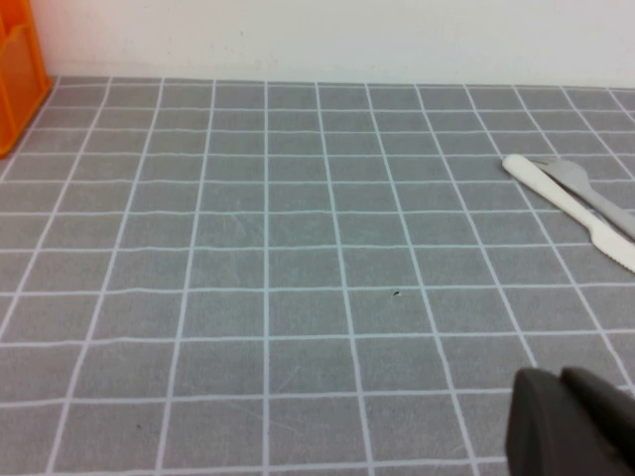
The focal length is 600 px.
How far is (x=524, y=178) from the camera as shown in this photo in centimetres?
52.6

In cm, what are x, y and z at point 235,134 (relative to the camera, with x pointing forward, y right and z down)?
(56.1, -7.5, -10.9)

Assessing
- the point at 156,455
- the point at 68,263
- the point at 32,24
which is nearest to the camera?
the point at 156,455

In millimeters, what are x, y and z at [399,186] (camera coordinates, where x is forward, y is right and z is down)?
(511, 71, -55)

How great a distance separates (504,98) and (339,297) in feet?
1.177

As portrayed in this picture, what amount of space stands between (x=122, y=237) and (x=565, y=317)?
31.6 cm

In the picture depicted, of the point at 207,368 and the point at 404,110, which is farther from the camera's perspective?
the point at 404,110

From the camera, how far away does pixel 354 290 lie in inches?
16.35

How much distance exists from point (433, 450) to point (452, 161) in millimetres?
297

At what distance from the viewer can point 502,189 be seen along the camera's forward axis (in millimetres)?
517

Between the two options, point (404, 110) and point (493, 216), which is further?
point (404, 110)

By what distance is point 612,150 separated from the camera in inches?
22.86

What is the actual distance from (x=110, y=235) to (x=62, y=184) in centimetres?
8.0

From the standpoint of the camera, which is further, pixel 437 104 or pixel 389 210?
pixel 437 104

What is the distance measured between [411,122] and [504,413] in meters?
0.331

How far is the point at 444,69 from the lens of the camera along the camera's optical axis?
0.656m

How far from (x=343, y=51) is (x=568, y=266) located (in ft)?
1.082

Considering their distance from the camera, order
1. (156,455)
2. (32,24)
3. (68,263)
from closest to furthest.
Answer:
1. (156,455)
2. (68,263)
3. (32,24)

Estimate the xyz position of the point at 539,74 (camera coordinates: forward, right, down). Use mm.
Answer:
(666, 245, -194)

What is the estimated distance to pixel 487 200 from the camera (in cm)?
50.5

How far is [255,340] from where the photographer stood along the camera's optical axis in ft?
1.234

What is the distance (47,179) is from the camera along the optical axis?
0.489 meters

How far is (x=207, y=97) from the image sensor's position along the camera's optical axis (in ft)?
1.998
